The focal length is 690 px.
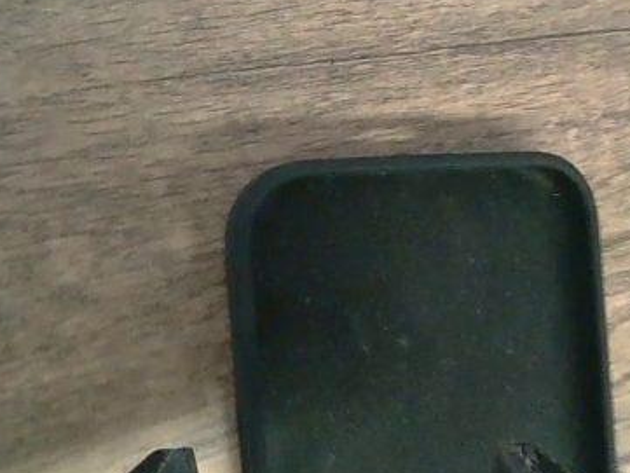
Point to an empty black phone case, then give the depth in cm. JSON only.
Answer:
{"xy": [421, 370], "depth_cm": 13.5}

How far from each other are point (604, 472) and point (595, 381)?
0.019m

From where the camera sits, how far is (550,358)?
144 mm

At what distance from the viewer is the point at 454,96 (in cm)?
14.4

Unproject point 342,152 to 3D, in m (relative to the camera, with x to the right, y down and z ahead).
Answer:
(0.006, -0.017, 0.137)

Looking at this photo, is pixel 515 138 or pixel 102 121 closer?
pixel 102 121

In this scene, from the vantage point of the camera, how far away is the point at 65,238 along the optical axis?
0.122 metres

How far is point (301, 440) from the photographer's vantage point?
128 millimetres

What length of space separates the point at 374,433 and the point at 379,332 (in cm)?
2.0

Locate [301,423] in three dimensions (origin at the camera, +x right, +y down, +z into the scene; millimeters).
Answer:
(-3, 35, 128)

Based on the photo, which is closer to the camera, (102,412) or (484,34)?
(102,412)

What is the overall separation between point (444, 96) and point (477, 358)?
2.16 inches

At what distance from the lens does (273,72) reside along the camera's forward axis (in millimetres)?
133

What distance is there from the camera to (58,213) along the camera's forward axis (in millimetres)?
121

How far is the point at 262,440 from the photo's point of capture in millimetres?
126

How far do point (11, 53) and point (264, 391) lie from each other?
0.245 feet

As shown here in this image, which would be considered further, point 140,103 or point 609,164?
point 609,164

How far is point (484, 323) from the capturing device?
0.140 metres
